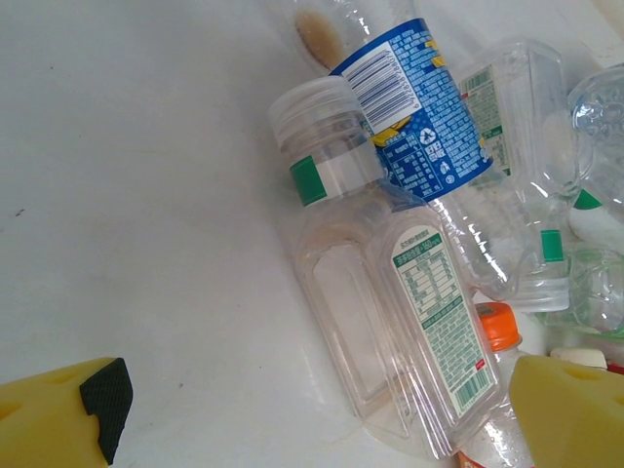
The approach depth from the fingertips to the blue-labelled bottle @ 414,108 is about 10.9 cm.
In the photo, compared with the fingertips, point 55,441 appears lower.
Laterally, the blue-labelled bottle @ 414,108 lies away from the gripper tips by 4.3 cm to the right.
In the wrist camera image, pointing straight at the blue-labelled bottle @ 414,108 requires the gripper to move up.
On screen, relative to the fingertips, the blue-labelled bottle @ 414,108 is higher.
